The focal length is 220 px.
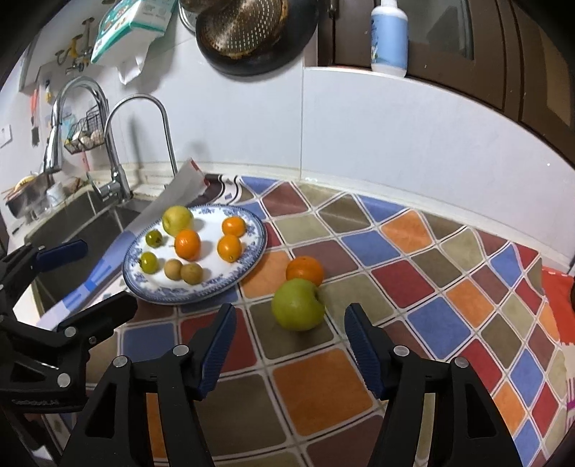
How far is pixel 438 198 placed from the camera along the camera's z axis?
308 millimetres

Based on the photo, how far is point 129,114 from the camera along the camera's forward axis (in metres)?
0.422

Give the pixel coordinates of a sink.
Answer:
[82, 230]

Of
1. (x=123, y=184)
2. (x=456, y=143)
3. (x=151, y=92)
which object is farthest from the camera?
(x=123, y=184)

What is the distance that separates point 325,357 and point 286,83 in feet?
1.258

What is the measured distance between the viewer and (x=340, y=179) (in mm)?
361

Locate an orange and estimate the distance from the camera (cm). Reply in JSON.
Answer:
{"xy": [304, 270], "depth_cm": 22.7}

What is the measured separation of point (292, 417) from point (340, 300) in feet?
0.443

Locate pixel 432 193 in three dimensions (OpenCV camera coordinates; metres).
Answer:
(0.236, -0.090, 0.308)

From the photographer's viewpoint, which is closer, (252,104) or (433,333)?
(433,333)

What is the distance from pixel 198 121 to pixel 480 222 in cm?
58.3

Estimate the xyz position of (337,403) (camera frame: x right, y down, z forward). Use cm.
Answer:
(3.9, 13.0, 14.7)

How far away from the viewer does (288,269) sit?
23.7 cm

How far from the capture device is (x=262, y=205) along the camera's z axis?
399 mm

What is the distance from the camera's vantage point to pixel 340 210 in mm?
355

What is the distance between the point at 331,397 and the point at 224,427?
93 mm

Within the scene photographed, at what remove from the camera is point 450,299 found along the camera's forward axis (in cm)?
22.5

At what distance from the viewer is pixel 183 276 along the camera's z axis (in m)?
0.234

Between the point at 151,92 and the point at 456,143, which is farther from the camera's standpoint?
the point at 151,92

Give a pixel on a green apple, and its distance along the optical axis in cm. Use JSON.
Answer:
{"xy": [297, 305], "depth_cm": 18.3}
